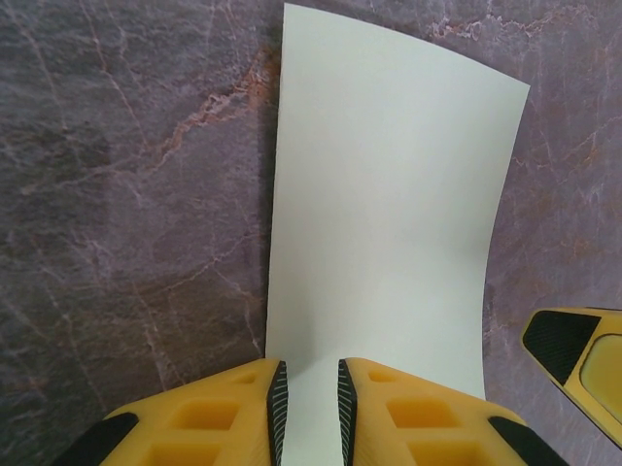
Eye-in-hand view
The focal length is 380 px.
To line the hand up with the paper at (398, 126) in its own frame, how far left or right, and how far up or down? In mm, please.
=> Shift 25mm right and 52mm up.
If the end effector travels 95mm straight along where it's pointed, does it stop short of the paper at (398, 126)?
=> no
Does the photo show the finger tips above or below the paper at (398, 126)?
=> The finger tips appear below the paper at (398, 126) in the photo.
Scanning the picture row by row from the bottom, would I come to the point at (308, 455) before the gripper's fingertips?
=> Yes.
